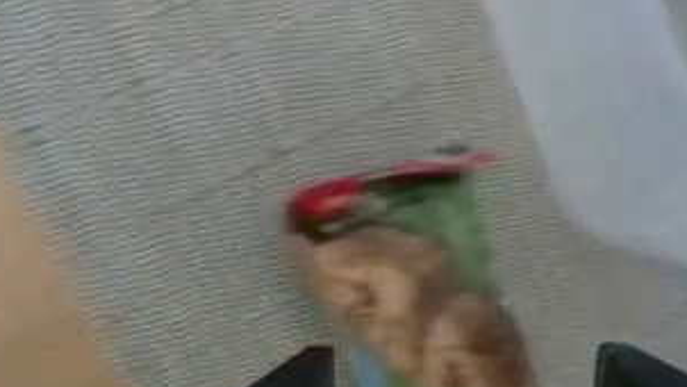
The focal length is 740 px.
Give me the range from the camera to the grey mat at (164, 103).
Roughly 129 millimetres.

I want to know how far pixel (624, 294) is from the camera.
Roughly 153 millimetres.

Kindly provide the distance between the grey mat at (164, 103) and pixel (310, 94).
Roughly 26 millimetres.

What is the depth value of pixel (310, 94)?
Roughly 136 millimetres.

what's the real distance pixel (244, 180) to pixel (624, 294)
Roughly 83 millimetres.

Depth estimate for pixel (638, 176), please.
Roughly 155 millimetres.

